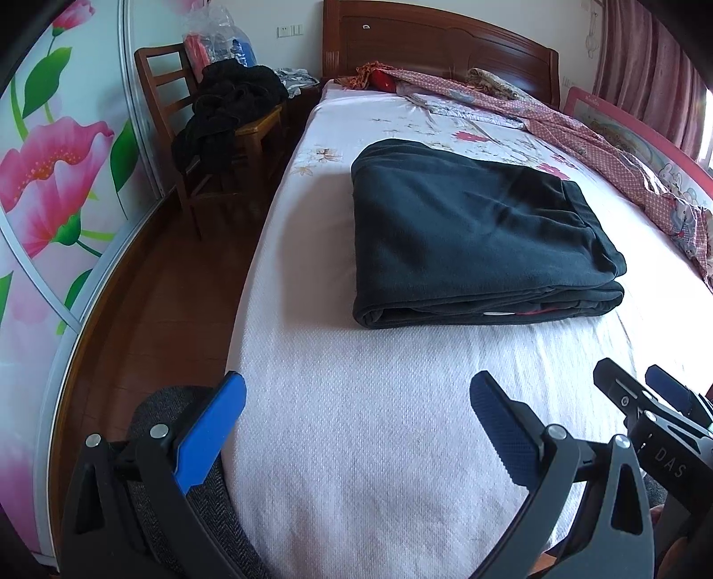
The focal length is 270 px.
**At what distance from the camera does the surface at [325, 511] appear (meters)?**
Close to 0.120 m.

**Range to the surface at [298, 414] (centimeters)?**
Estimated at 15.7 cm.

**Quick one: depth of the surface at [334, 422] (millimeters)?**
Estimated at 155 mm.

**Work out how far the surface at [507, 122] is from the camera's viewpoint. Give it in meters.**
0.790 m or so.

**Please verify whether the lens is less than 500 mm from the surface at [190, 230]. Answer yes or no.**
no

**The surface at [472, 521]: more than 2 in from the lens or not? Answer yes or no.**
yes

